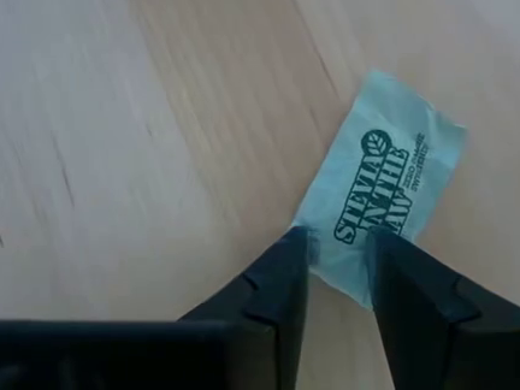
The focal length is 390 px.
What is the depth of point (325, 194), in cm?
10.1
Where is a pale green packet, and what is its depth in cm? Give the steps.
Position in the image: (390, 161)
Edge pixels: (327, 282), (423, 100)
Size in pixels = √((423 - 327)² + (282 - 100)²) = 206 px
Actual size ≈ 5.4 cm
Distance from the camera = focal length · actual size / size in pixels = 390 · 5.4 / 206 = 10.2 cm
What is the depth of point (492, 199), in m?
0.101
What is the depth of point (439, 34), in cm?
10.5
